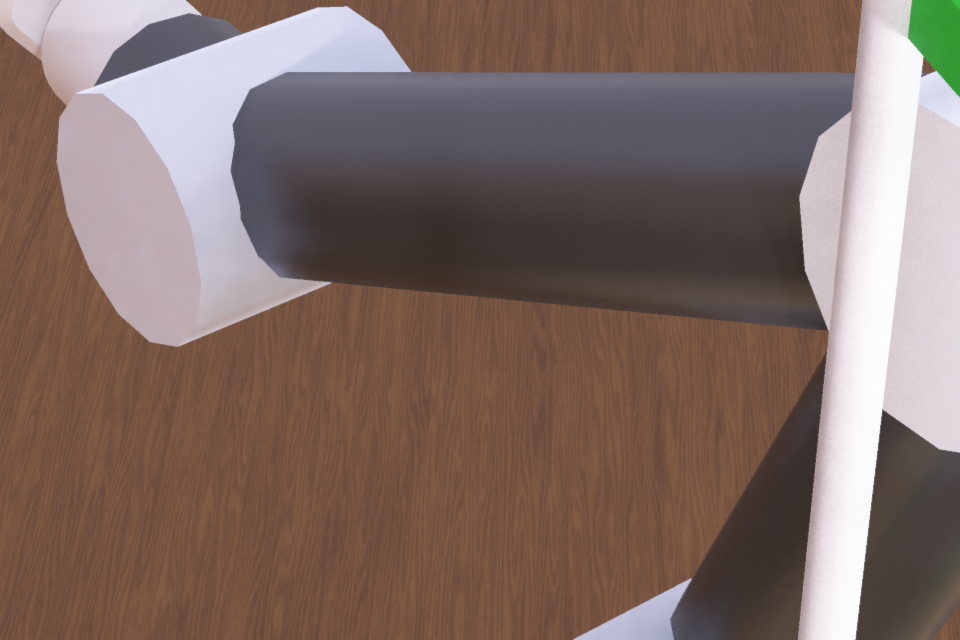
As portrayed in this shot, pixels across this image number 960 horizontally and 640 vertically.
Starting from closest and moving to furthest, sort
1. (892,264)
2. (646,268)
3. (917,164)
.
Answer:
(892,264)
(917,164)
(646,268)

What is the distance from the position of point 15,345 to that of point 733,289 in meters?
1.923

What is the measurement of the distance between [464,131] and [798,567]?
189 mm

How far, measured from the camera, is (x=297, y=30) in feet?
3.674

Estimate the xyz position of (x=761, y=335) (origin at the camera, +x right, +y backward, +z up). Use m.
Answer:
(0.275, -2.754, -0.015)

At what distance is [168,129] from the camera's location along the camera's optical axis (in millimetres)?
1065

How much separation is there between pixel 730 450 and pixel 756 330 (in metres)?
0.195

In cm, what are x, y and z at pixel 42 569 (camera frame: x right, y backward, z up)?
(-38.2, -245.7, -21.8)

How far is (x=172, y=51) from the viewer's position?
3.730 ft

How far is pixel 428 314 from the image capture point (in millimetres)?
2777

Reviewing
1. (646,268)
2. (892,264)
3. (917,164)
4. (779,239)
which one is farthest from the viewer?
(646,268)

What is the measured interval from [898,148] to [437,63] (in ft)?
8.973

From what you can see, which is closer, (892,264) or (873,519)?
(892,264)

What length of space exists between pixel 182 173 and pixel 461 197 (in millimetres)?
142

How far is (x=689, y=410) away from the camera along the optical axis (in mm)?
2654

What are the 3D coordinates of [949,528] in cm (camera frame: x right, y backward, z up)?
(14.5, -87.3, -6.5)

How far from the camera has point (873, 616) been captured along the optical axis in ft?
3.006

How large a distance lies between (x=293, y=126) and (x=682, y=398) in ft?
5.420

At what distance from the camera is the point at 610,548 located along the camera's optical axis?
2488 millimetres

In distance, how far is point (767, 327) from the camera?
108.86 inches

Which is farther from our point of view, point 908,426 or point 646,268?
point 646,268

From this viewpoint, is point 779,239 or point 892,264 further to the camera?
point 779,239

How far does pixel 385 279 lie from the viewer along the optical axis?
1.034 metres
